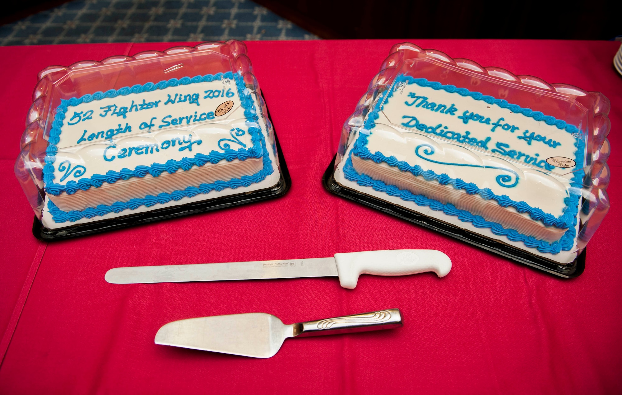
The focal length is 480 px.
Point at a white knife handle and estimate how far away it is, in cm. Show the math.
Pixel: (389, 263)
Opposite edges: (337, 267), (450, 260)
Span in the image = sqrt((450 - 337)^2 + (267 - 260)^2) = 113 px
Real span: about 13.1 cm
Depth = focal length * real span / span in the image = 480 * 13.1 / 113 = 55.6 cm
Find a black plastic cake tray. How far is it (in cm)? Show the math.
Pixel: (454, 230)
Opposite edges: (322, 179), (577, 275)
Span in the image = sqrt((577 - 322)^2 + (275 - 179)^2) = 272 px
Real span: about 33.7 cm
Depth = focal length * real span / span in the image = 480 * 33.7 / 272 = 59.5 cm
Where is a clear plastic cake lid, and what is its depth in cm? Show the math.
Pixel: (481, 151)
Opposite edges: (354, 112), (604, 189)
Span in the image = sqrt((604 - 354)^2 + (189 - 112)^2) = 262 px
Real span: about 33.5 cm
Depth = focal length * real span / span in the image = 480 * 33.5 / 262 = 61.4 cm
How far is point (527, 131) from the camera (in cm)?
64.0
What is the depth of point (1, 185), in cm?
64.8
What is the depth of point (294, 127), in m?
0.72
